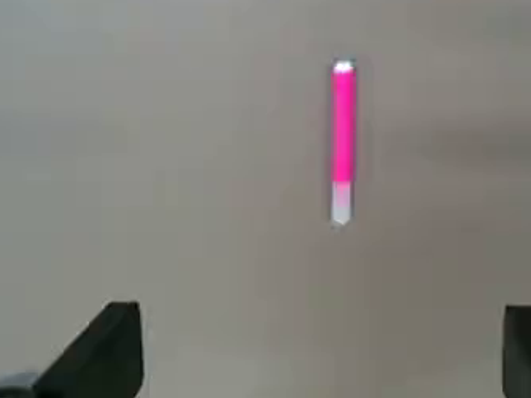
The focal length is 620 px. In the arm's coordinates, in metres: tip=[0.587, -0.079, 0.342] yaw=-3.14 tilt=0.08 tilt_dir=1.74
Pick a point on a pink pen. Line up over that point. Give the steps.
Pink pen: pixel (342, 142)
Going straight down, the gripper lands at: (349, 90)
Error right in the image ≈ -0.006 m
Error up in the image ≈ -0.042 m
Image right, in the arm's axes = (cos(yaw), sin(yaw)) = (cos(-3.14), sin(-3.14)) = (-1.000, -0.002)
Image up, in the arm's axes = (-sin(yaw), cos(yaw)) = (0.002, -1.000)
Move = error right · image right + error up · image up = -0.006 · (-1.000, -0.002) + (-0.042) · (0.002, -1.000) = (0.006, 0.042) m
New position = tip + move = (0.587, -0.079) + (0.006, 0.042) = (0.593, -0.037) m
Distance to move = √(0.006² + 0.042²) = 0.042 m
Lined up already (within 0.02 m)? 0.042 ≥ 0.02, so no
